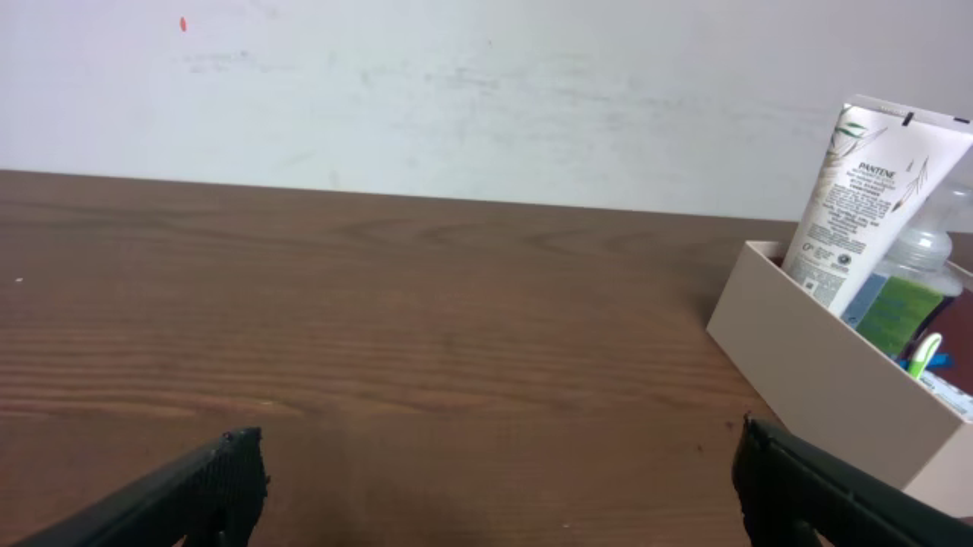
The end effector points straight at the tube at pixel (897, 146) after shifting 26.3 cm right and 0.8 cm up.
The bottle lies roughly 41.4 cm from the fingertips.
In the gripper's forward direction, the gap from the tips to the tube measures 25.0 cm.
